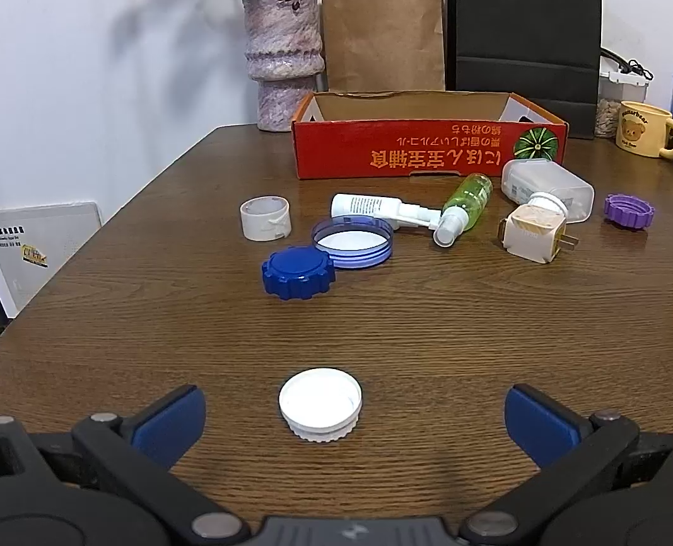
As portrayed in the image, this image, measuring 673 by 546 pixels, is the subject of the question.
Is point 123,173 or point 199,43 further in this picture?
point 123,173

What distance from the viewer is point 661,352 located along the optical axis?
0.832 ft

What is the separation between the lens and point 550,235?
343 mm

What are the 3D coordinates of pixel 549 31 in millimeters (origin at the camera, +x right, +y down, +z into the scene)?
(342, -396, 637)

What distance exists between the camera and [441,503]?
0.188 m

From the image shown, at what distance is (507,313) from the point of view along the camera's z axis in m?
0.305

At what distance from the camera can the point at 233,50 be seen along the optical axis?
0.810 meters

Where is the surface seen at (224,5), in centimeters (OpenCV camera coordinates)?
(-21.6, -50.2, 76.7)

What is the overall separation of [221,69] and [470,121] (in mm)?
546

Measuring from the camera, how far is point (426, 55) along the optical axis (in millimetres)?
722

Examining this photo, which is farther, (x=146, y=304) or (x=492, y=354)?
(x=146, y=304)

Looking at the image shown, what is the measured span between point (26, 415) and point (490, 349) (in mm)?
295

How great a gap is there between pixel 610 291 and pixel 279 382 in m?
0.253

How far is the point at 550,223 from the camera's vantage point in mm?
350

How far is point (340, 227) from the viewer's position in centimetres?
41.2

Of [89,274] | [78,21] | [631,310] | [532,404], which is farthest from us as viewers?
[78,21]

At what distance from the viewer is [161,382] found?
0.266 meters

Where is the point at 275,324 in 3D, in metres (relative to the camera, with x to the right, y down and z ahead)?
(-0.041, 0.034, 0.312)

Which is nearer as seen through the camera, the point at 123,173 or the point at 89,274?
the point at 89,274

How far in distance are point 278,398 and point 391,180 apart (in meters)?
0.345

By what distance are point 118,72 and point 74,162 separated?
0.809ft

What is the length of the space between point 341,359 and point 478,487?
0.378 feet

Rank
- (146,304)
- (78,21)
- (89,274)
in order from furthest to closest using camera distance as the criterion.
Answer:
(78,21) → (89,274) → (146,304)
